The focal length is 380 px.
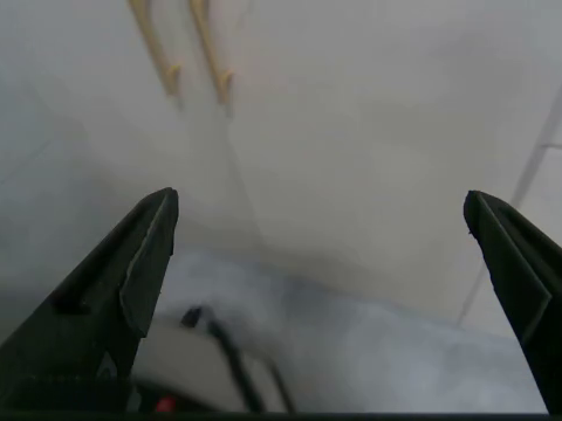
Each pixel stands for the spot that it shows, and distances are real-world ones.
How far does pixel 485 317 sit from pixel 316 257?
30.5cm

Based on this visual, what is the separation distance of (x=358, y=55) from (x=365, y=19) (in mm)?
36

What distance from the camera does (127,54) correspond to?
0.509 m

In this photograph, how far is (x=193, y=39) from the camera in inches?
17.50

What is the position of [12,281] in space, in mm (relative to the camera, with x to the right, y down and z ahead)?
(-538, 142, 787)

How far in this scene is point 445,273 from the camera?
1.903 ft

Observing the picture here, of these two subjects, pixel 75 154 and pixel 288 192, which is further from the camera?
pixel 75 154

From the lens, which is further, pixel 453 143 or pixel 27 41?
pixel 27 41

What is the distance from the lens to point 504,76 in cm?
32.9

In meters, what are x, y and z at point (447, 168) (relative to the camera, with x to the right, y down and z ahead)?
(0.191, -0.048, 0.430)

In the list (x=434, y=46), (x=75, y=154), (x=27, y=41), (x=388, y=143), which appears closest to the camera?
(x=434, y=46)

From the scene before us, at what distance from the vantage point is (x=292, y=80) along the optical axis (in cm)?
42.9

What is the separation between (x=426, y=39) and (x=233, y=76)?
22.6 cm

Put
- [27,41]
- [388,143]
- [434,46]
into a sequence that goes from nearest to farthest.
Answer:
[434,46] < [388,143] < [27,41]

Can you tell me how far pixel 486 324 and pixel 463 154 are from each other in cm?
37.8

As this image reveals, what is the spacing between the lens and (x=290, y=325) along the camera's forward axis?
0.838m

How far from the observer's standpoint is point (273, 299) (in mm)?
879

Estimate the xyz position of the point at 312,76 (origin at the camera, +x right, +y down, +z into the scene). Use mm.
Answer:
(34, -145, 413)

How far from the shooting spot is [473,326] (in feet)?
2.184

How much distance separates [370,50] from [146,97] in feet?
1.136

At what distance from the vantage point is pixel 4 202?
0.736 m

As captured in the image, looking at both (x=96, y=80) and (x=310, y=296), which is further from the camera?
(x=310, y=296)

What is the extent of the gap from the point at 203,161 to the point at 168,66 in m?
0.182
